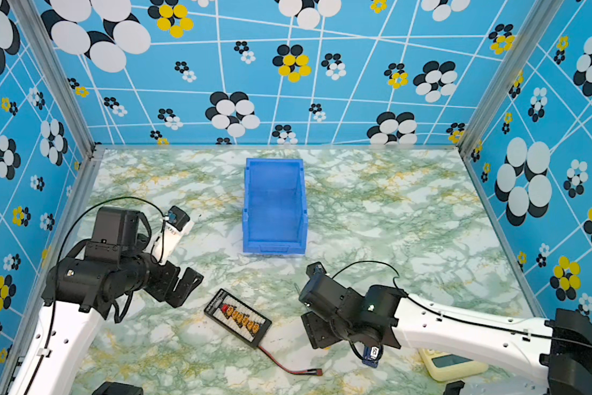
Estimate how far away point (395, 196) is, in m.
1.10
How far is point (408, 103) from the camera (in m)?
1.13
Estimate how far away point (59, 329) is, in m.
0.46
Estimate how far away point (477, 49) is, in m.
1.01
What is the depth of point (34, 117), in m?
1.00
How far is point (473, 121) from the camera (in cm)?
117.6
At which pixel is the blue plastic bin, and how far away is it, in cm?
(275, 202), 109.5 cm
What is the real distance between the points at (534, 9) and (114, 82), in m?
1.06
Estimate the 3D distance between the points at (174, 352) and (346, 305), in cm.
42.1
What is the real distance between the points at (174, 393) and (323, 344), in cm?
32.2
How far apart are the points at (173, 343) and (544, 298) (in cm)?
86.9
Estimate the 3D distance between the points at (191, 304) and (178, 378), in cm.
15.8
